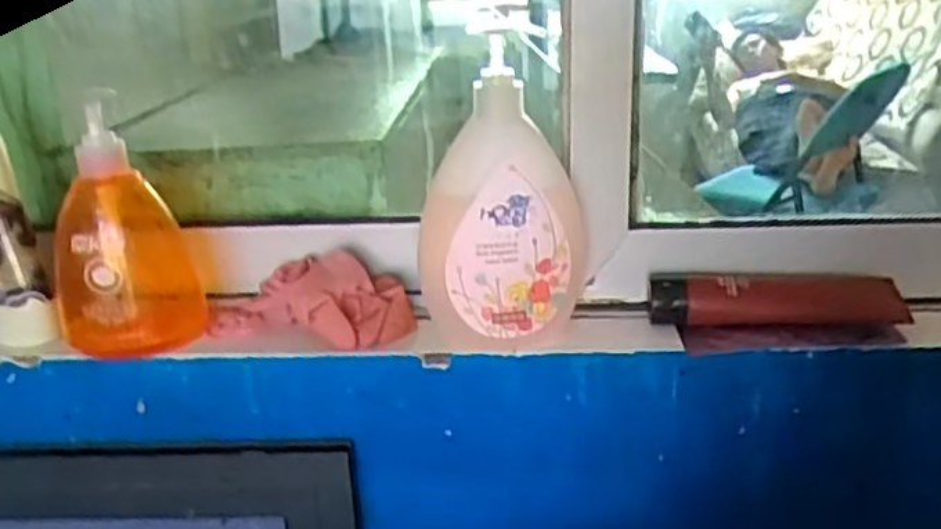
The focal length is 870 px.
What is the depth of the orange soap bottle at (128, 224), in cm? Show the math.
Endpoints: (84, 91), (187, 344)
Real span ≈ 18.9 cm
Span in pixels = sqrt((187 - 84)^2 + (344 - 91)^2) = 273 px
Distance from the camera = focal length * real span / span in pixels = 870 * 18.9 / 273 = 60.2 cm
